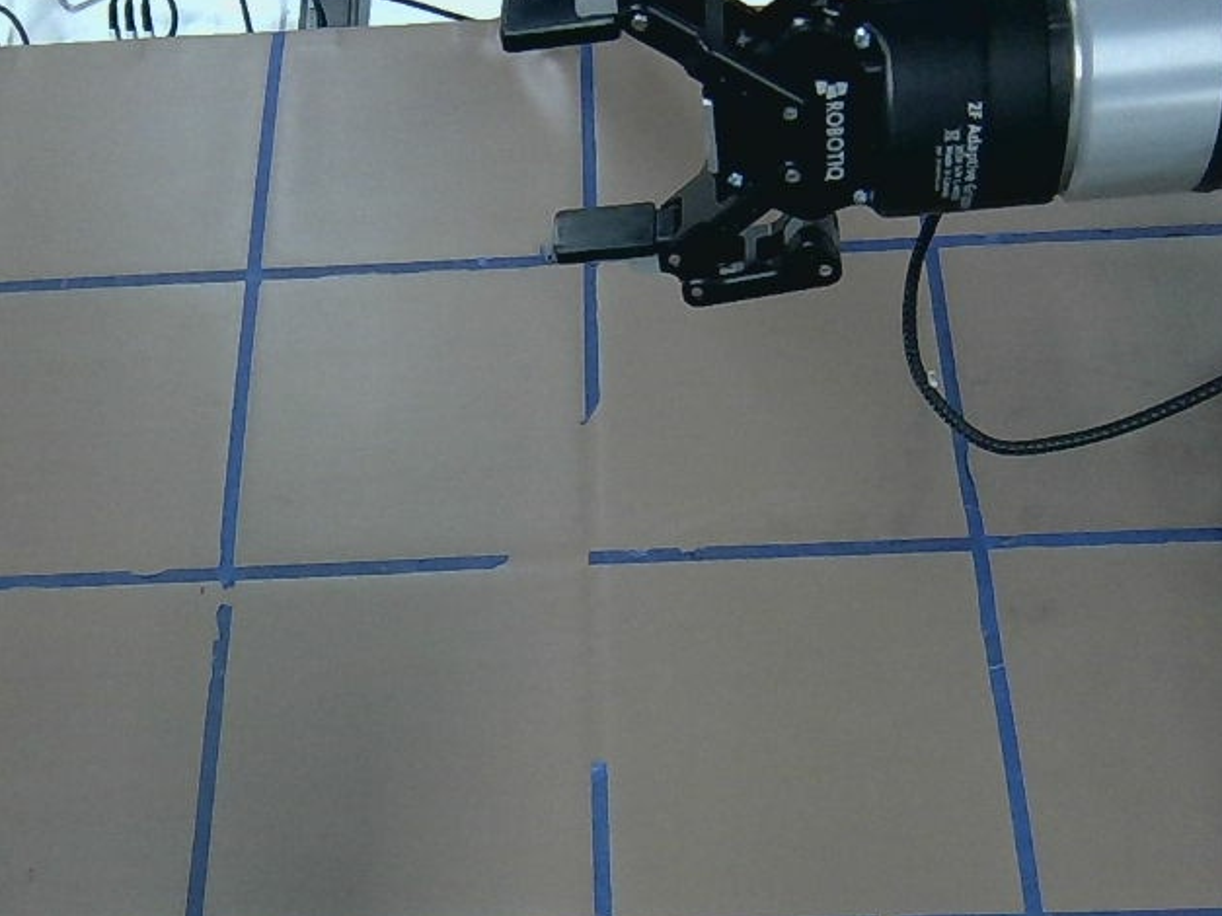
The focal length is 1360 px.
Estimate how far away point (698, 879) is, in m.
0.796
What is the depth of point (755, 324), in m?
0.950
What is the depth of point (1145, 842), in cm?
79.2
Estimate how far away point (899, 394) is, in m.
0.922
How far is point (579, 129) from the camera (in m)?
1.033
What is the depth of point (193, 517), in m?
0.915
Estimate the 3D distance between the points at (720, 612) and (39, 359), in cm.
51.9
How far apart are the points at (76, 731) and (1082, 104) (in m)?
0.685
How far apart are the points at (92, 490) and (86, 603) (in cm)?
8.6
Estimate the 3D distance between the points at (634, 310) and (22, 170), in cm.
48.9
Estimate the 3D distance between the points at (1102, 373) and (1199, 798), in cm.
29.2
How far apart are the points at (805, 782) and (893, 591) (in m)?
0.140
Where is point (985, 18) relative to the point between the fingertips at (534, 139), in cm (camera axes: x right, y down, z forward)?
13.7, -1.7, -6.1
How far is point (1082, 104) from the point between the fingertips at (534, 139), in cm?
17.7
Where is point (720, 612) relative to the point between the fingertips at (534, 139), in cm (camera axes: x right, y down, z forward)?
10.8, 17.3, 39.3
